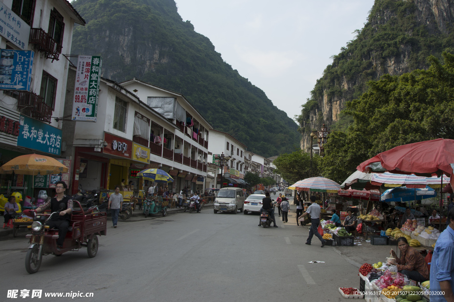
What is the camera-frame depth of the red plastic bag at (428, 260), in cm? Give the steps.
Opposite edges: (431, 250), (428, 271)
Physical span across the line of sight ≈ 32.7 cm
Span in the image = √((431 - 428)² + (271 - 250)²) = 21 px
Focal length ≈ 300 px
Distance = focal length · physical span / span in the image = 300 · 32.7 / 21 = 467.1 cm
